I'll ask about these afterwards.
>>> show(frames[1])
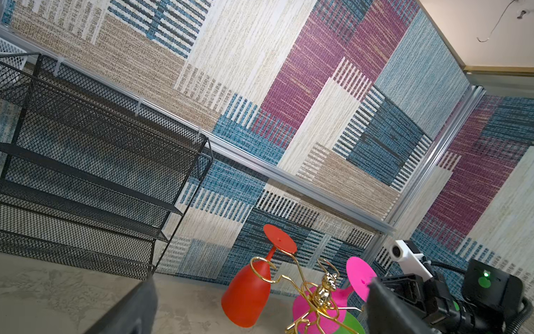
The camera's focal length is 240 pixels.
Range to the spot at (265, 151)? 66.5 cm
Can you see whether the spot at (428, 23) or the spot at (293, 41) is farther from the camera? The spot at (428, 23)
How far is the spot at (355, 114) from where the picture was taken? 71.8 cm
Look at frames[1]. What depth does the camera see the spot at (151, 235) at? 56.2 cm
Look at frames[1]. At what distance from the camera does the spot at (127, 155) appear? 54.0 cm
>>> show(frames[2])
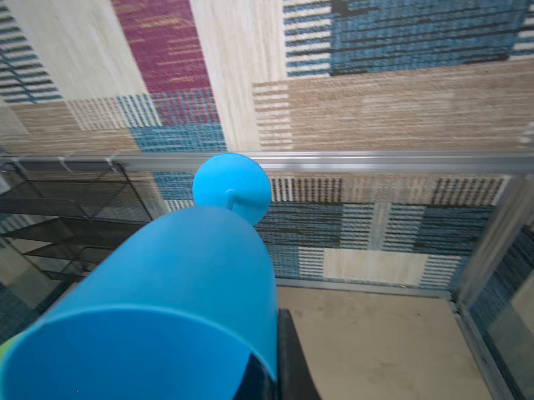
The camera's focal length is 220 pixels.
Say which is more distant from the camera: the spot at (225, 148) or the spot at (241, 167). The spot at (225, 148)
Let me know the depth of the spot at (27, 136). 57.1 cm
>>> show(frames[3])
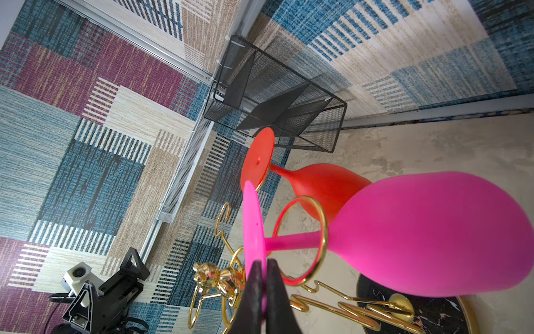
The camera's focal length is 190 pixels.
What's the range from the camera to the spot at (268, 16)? 34.8 cm
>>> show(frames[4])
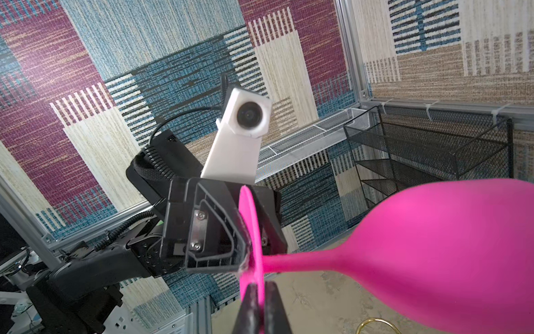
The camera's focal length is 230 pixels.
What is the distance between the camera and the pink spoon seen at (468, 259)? 10.5 cm
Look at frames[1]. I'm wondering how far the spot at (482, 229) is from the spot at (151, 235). 94.0 cm
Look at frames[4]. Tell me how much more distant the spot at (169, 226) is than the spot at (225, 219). 3.7 cm
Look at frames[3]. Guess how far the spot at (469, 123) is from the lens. 30.7 cm
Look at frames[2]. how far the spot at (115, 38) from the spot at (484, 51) 58.6 cm
